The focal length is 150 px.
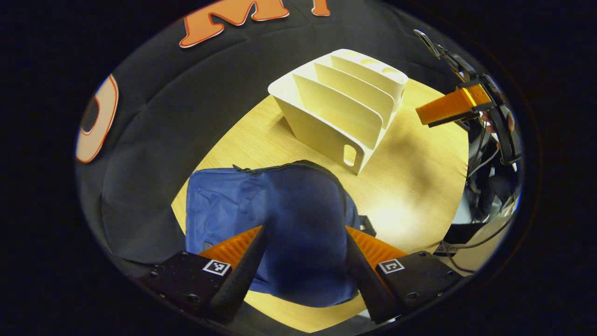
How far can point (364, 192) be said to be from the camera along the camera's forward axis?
0.319 metres

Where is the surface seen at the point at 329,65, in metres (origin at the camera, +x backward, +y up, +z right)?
(-0.341, 0.369, 0.099)

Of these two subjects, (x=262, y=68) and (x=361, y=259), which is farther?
(x=262, y=68)

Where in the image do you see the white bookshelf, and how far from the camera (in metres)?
(340, 107), 0.302 metres

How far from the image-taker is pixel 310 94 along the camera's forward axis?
32.9 cm

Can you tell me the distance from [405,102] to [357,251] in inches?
22.95

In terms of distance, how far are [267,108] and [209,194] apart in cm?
39.7

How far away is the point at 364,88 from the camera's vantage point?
291 mm

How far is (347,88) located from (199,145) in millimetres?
510

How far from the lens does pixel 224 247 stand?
0.095 metres

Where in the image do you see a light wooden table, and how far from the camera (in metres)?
(419, 187), 0.286 metres

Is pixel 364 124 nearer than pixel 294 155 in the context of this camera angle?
Yes

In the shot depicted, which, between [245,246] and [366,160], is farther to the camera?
[366,160]

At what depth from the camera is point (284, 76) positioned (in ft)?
0.910

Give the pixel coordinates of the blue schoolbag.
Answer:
(261, 219)

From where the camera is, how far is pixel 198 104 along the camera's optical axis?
0.324m

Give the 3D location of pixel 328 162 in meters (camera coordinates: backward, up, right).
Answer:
(-0.369, 0.025, 0.078)

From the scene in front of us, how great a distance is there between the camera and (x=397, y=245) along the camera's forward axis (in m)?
0.248

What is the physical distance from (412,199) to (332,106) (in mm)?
325

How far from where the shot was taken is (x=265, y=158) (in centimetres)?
41.6
